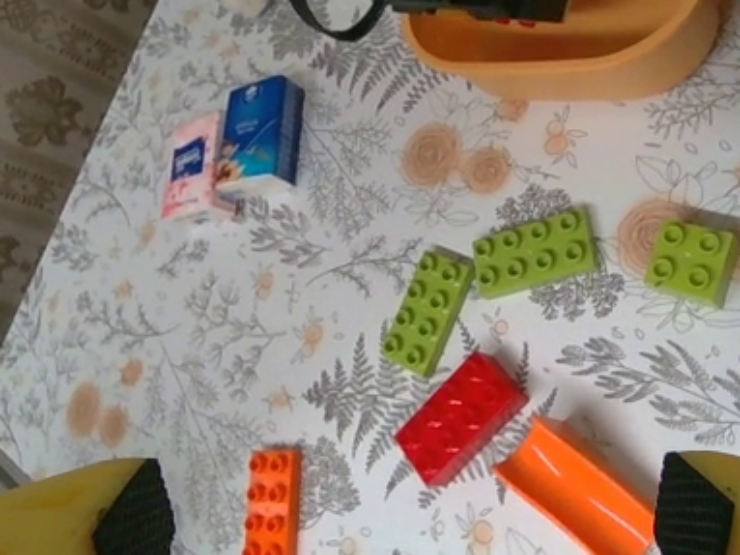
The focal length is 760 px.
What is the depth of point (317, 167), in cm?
50.1
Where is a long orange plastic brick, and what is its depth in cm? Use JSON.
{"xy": [273, 497], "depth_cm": 42.5}
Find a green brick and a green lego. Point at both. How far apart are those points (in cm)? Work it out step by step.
Green brick: pixel (414, 343), depth: about 40.7 cm
Green lego: pixel (551, 250), depth: about 37.9 cm
Difference in the image plane: about 8.6 cm
Depth difference = 40.7 - 37.9 = 2.8 cm
Total distance = sqrt(difference in the image plane^2 + depth difference^2) = sqrt(8.6^2 + 2.8^2) = 9.0 cm
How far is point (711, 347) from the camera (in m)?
0.333
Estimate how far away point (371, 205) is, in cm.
46.5
